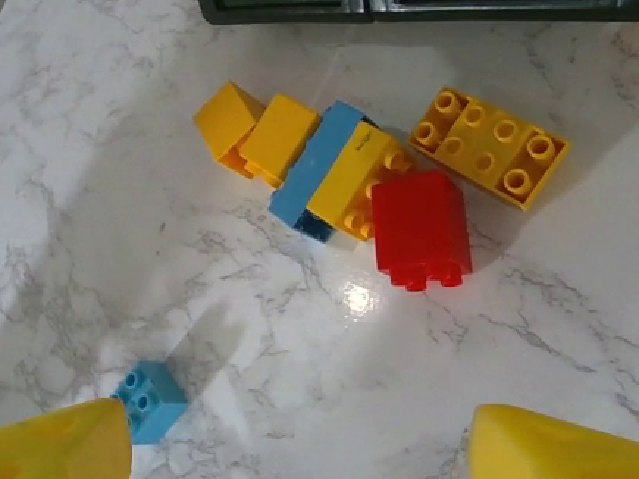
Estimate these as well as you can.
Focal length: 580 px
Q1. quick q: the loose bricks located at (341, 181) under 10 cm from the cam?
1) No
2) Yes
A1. 1) No

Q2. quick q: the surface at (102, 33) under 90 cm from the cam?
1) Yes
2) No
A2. 1) Yes

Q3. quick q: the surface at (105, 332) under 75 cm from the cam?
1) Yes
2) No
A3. 1) Yes

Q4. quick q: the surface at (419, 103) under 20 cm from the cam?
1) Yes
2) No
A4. 2) No

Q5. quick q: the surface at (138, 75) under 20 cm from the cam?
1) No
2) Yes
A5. 1) No

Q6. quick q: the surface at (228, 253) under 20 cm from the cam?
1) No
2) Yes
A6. 1) No

